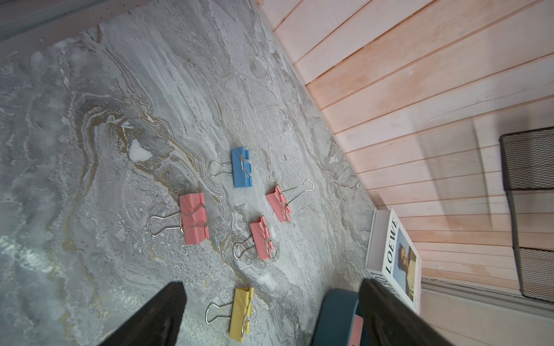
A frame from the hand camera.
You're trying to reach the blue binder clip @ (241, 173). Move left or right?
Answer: left
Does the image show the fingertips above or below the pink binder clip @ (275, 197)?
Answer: below
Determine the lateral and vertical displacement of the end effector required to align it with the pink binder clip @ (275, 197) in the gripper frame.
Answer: right: 0.6 cm, down: 6.9 cm
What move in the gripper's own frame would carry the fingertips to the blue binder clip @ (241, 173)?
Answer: left: 4.1 cm, down: 2.5 cm, forward: 17.0 cm
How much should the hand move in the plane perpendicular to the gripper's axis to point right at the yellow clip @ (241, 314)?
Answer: left: 3.6 cm, down: 15.3 cm
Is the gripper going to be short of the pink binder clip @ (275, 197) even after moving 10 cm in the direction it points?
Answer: yes
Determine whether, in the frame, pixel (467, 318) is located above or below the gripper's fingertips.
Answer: below
